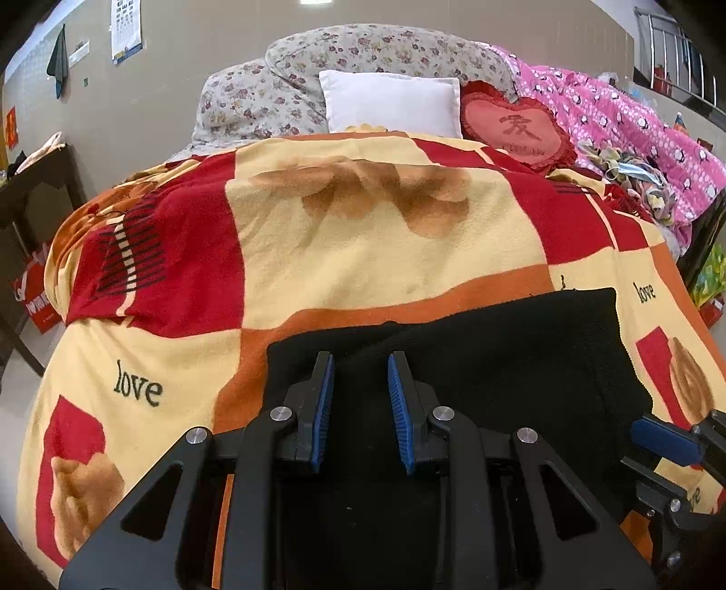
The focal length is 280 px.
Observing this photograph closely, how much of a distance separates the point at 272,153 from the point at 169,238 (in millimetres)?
169

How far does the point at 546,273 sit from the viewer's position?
0.174 metres

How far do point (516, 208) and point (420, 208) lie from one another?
0.089 m

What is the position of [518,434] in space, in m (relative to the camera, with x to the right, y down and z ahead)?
(0.046, 0.040, 0.064)

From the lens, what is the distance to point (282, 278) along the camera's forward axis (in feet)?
0.616

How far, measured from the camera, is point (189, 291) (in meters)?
0.192

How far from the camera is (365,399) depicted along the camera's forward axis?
0.357 feet

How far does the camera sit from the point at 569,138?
2.124 feet

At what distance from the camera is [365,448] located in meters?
0.095

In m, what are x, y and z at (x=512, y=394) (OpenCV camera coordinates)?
(0.065, 0.042, 0.101)

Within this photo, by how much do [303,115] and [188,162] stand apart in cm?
37.1

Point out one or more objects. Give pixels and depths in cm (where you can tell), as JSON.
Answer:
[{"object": "calendar", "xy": [125, 30]}, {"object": "grey floral quilt", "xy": [363, 59], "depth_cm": 61.1}, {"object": "pink dotted quilt", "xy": [635, 122]}, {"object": "fleece blanket", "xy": [372, 253], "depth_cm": 19.2}, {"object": "white pillow", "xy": [392, 106], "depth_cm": 59.5}, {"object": "dark cloth", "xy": [58, 59]}]

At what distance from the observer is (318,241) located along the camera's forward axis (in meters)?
0.197

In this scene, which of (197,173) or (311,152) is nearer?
(197,173)

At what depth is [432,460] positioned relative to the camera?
0.062 m

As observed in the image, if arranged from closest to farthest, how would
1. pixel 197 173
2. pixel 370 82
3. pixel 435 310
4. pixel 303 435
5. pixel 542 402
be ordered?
1. pixel 303 435
2. pixel 542 402
3. pixel 435 310
4. pixel 197 173
5. pixel 370 82

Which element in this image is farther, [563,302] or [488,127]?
[488,127]

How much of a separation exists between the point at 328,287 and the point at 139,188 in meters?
0.478
